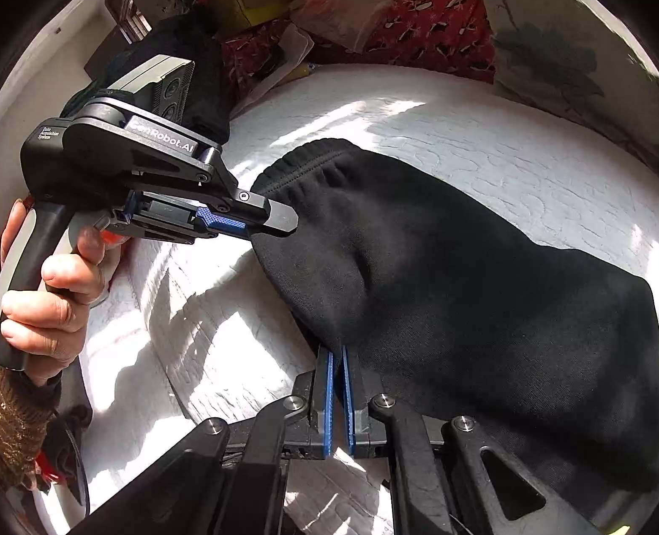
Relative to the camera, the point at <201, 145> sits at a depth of 9 cm.
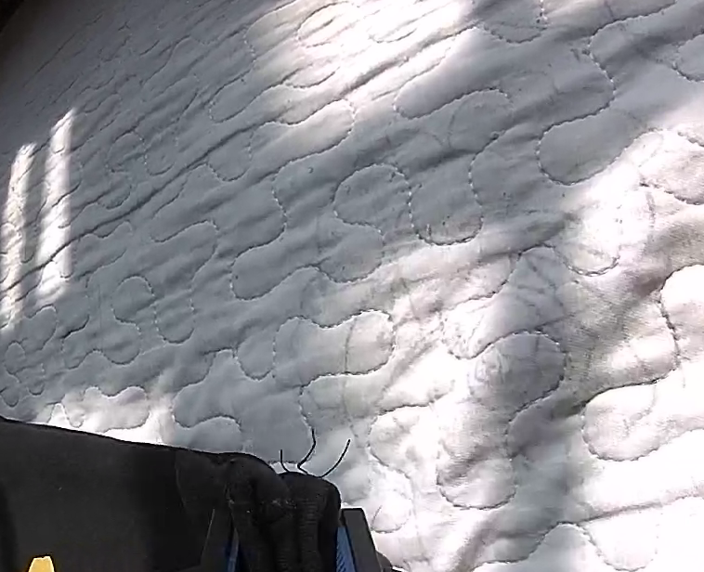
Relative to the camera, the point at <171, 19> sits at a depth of 21 cm.
